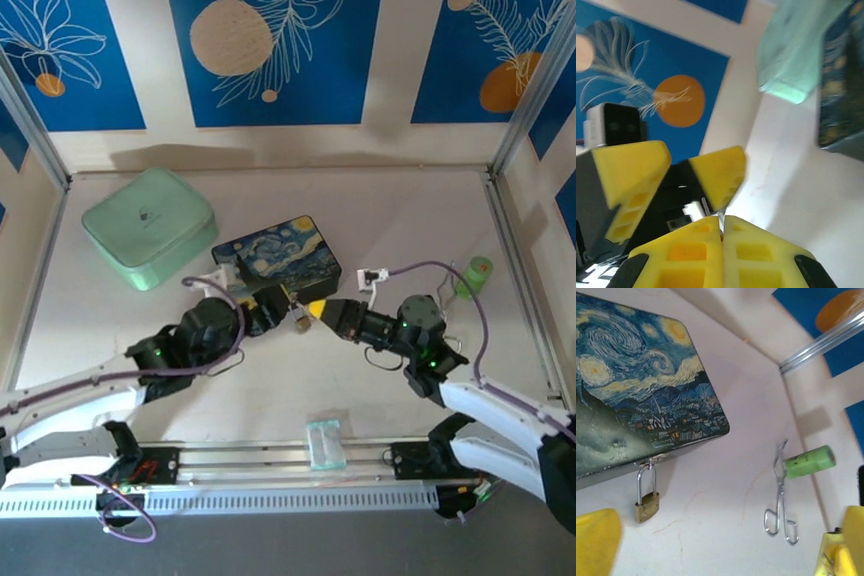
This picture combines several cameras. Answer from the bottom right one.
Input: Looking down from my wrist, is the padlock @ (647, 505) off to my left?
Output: Yes.
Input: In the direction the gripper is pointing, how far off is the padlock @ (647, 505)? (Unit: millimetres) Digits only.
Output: 129
